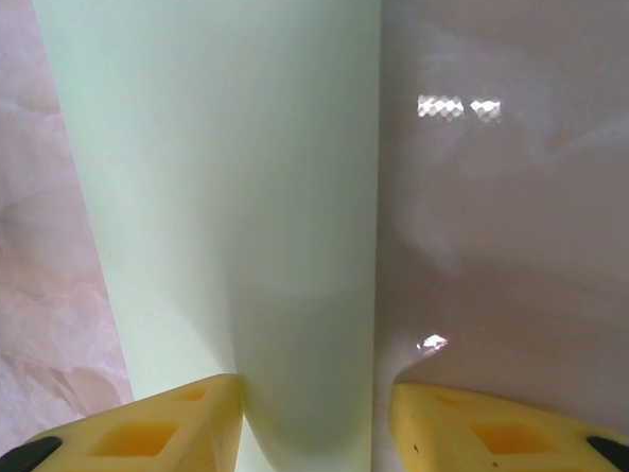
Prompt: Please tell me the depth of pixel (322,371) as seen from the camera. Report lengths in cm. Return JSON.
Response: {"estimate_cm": 9.0}

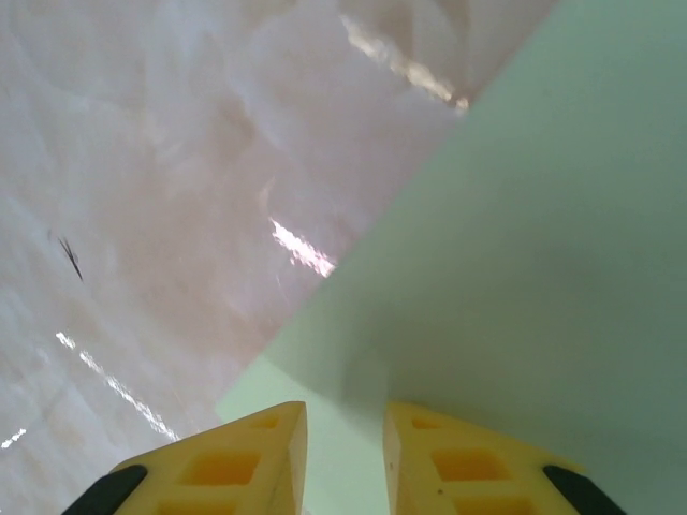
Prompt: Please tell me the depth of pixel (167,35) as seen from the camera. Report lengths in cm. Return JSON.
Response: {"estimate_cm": 9.0}

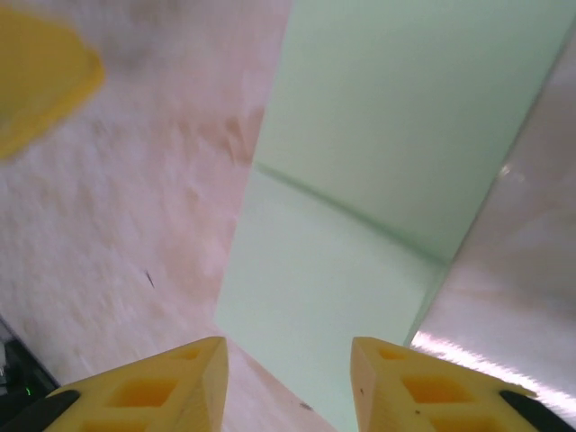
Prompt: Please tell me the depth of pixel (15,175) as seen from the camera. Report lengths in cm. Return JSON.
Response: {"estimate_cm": 34.1}

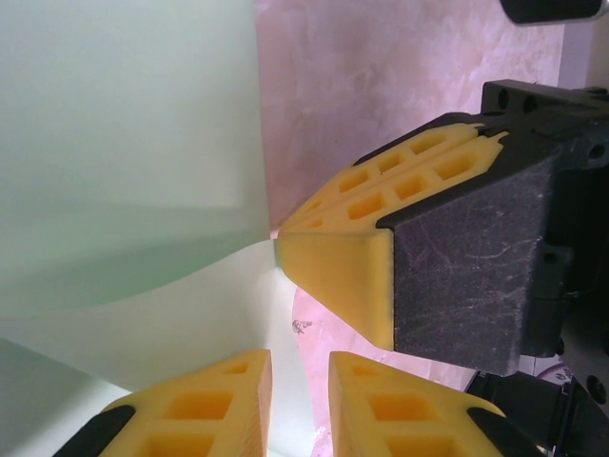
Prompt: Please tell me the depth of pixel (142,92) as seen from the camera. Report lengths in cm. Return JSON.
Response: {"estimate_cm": 9.0}

